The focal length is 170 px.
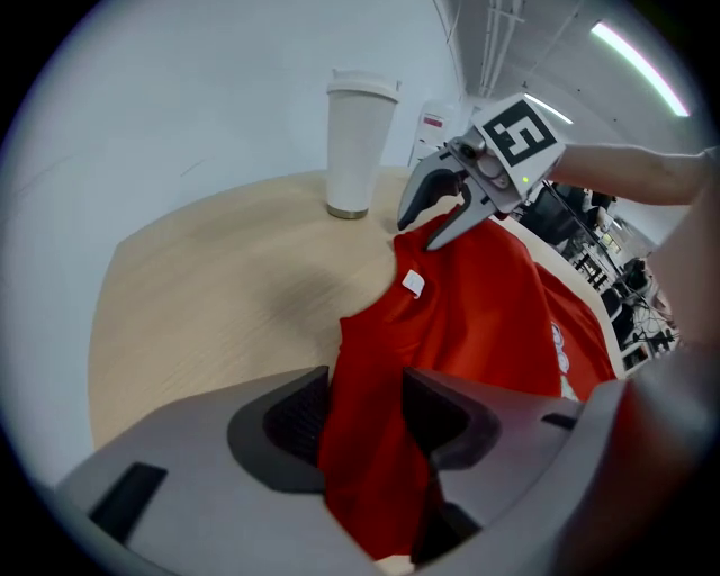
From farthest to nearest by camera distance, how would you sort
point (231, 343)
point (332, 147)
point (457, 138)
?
point (332, 147) → point (457, 138) → point (231, 343)

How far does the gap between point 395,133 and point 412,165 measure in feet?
1.97

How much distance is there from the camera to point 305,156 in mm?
516

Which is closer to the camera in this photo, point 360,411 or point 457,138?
point 360,411

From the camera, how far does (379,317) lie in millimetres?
130

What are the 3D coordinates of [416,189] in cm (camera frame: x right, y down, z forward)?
(6.5, -11.8, 18.5)

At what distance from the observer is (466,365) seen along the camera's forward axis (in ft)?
0.37

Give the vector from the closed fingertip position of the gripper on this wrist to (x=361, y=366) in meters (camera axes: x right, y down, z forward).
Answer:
(-0.009, -0.003, -0.009)

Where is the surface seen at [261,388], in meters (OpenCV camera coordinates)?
(-0.045, 0.045, 0.062)

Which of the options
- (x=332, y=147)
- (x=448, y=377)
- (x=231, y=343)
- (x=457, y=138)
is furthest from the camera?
(x=332, y=147)

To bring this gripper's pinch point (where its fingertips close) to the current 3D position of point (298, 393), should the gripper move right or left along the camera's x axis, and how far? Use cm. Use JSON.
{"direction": "left", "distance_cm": 3.7}

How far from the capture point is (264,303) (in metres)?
0.14

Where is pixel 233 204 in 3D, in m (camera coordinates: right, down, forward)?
(-0.239, -0.152, 0.250)

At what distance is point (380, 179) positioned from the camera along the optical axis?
434 mm

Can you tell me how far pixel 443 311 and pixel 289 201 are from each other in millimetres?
295

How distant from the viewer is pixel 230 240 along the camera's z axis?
7.26 inches

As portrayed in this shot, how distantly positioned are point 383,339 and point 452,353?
0.06 m

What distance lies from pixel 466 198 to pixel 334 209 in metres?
0.18

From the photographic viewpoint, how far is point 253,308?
0.428 feet

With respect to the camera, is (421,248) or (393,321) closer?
(393,321)

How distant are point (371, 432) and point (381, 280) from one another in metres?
0.13

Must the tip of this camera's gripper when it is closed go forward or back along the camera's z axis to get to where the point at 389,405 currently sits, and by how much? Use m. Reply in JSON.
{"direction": "back", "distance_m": 0.019}

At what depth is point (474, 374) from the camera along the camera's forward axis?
113 mm

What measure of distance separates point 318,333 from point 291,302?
0.04 meters

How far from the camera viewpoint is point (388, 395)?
0.09 meters

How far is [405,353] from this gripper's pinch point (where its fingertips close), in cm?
2.3

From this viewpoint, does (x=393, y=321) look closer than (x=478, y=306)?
Yes
